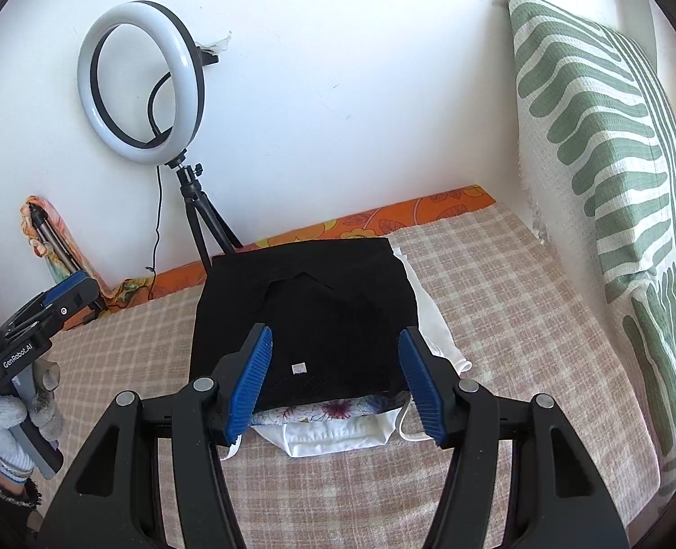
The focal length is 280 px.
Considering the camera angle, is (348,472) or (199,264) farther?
(199,264)

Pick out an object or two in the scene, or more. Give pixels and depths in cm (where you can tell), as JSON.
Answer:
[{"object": "green-striped pillow", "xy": [601, 125]}, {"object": "checked bedcover", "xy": [502, 319], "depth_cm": 29.0}, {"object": "folded black garment", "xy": [304, 319], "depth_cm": 25.7}]

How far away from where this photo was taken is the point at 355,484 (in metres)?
0.21

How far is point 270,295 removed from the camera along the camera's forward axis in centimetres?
27.9

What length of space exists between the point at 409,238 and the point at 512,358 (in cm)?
23.6

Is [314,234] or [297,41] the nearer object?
[297,41]

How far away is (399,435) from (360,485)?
6.3 cm

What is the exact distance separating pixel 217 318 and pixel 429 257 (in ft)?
0.95

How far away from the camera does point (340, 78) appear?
32.4cm

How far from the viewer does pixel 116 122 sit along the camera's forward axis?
0.926 ft

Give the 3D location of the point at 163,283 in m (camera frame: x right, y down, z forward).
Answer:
(-0.358, 0.024, 0.493)

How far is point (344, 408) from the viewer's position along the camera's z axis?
0.766 ft

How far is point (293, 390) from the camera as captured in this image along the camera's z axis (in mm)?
236

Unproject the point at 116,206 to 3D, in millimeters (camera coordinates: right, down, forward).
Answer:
(-416, -122, 388)

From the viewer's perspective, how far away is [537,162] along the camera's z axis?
0.33 m

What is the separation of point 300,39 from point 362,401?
43.9cm

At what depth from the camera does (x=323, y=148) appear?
403 millimetres
